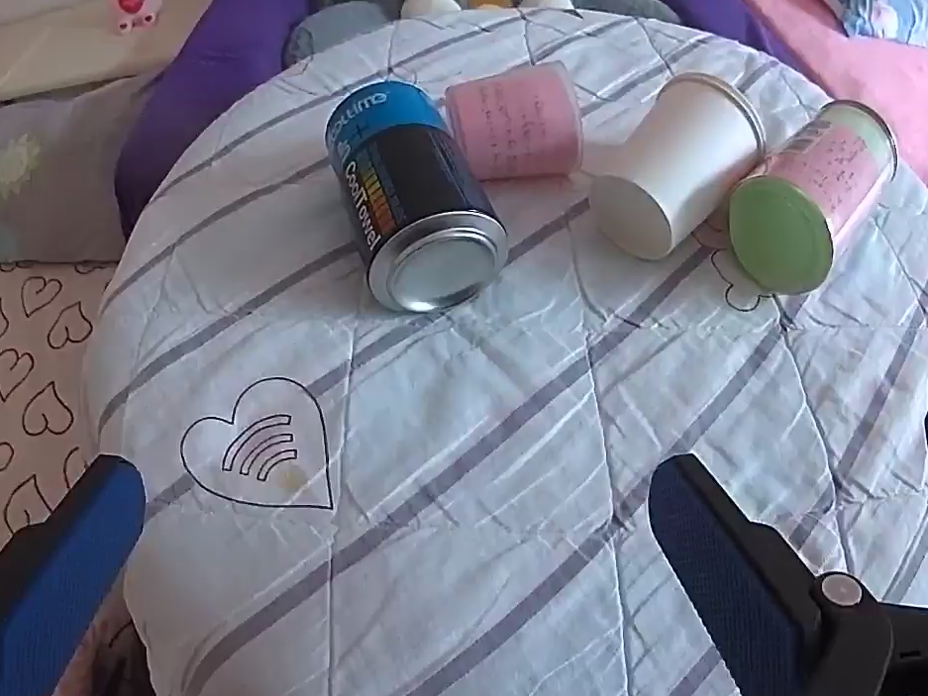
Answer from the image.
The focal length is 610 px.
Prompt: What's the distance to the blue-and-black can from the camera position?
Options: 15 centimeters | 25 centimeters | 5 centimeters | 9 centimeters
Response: 25 centimeters

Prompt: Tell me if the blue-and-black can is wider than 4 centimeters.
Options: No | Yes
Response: Yes

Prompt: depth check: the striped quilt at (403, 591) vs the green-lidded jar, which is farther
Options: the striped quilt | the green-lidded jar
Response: the green-lidded jar

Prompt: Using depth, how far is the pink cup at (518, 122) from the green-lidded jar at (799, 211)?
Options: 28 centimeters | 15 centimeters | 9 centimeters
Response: 15 centimeters

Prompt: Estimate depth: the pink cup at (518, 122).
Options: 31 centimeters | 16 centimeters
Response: 31 centimeters

